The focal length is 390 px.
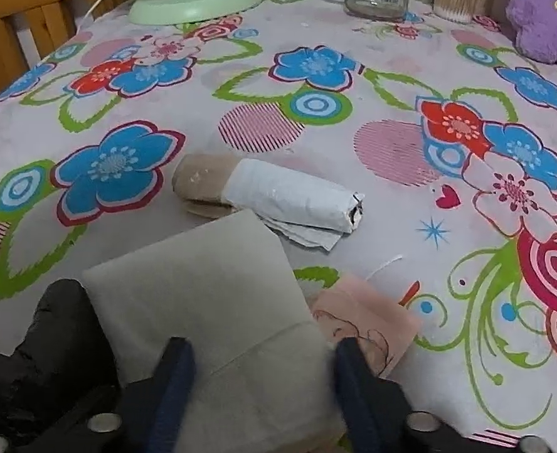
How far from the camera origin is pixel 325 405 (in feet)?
0.343

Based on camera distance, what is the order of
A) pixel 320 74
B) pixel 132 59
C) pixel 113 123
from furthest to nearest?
pixel 132 59 → pixel 320 74 → pixel 113 123

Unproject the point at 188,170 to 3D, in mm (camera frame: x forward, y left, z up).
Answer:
(191, 45, 28)

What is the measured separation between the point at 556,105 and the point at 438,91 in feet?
0.440

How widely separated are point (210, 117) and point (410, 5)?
14.86 inches

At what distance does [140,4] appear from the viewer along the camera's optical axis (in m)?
0.406

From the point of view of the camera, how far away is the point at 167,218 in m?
0.189

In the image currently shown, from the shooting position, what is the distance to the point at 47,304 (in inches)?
4.58

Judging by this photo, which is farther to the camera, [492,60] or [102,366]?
[492,60]

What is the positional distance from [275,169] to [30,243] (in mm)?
138

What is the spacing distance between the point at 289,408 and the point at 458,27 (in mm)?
468

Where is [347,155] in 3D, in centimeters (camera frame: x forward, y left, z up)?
(21.8, -4.0, 4.1)

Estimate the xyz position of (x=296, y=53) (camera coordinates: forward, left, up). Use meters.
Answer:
(0.315, -0.017, 0.151)

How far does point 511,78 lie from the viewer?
0.307m

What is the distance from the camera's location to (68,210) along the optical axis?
194 mm

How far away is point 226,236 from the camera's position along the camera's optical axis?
137 mm

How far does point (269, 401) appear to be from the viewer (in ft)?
0.343

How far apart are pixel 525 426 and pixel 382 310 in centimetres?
7.9

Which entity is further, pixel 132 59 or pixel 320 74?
pixel 132 59

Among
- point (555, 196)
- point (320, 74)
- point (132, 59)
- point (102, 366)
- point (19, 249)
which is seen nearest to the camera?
point (102, 366)

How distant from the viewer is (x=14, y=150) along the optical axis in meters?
0.240

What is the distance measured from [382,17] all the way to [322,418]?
418mm

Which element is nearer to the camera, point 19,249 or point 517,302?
point 517,302
